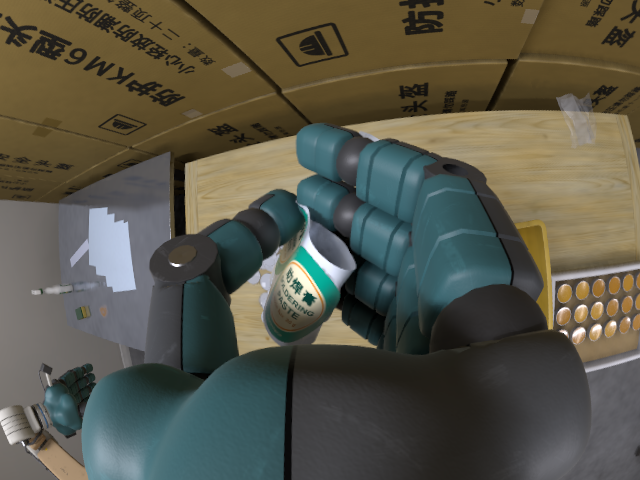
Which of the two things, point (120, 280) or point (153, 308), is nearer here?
point (153, 308)

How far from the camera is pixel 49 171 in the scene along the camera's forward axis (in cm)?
96.9

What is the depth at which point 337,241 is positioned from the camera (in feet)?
0.463

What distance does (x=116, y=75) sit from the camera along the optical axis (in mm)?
509

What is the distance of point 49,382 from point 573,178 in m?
1.410

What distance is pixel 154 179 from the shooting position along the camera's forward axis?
1.036 metres

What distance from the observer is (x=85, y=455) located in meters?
0.033

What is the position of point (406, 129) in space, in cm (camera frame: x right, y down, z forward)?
(24.4, -31.2, 76.6)

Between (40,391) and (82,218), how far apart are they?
1.521 meters

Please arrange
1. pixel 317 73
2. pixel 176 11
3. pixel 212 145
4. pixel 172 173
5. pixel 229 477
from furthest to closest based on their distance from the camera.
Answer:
pixel 212 145 → pixel 172 173 → pixel 317 73 → pixel 176 11 → pixel 229 477

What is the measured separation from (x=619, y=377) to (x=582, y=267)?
4.812 ft

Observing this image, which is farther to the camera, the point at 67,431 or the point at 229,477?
the point at 67,431

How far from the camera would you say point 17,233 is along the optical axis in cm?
133.5

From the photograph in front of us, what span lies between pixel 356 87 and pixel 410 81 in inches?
6.01

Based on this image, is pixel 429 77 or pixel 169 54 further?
pixel 429 77

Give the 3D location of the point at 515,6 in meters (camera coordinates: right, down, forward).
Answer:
(0.386, -0.461, 0.357)

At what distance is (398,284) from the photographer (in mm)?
112

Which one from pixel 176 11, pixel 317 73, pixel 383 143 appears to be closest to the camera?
pixel 383 143

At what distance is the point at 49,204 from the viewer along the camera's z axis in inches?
63.69

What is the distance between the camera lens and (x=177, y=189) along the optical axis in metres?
1.800

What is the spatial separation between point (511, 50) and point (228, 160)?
921mm

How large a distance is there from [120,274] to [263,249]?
132.4 cm

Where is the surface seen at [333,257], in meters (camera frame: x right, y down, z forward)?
(0.007, 0.009, 0.144)
